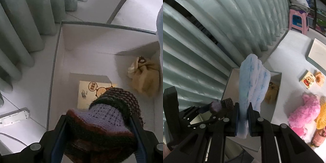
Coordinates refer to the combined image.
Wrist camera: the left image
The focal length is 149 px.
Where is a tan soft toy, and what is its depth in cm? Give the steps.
Pixel: (145, 74)
Opposite edges: (127, 70), (159, 81)
Apparent span = sqrt((159 - 127)^2 + (81 - 70)^2) = 34 px
Real span: about 6.6 cm
Depth = focal length * real span / apparent span = 149 * 6.6 / 34 = 28.9 cm
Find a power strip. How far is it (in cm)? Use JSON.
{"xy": [12, 119], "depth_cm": 72.7}
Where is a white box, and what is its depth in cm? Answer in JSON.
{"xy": [59, 50], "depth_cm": 22.6}
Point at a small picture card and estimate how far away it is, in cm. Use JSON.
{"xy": [92, 90], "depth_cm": 27.1}
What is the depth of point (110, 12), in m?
1.082
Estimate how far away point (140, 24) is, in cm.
37.0
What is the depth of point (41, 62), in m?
0.875
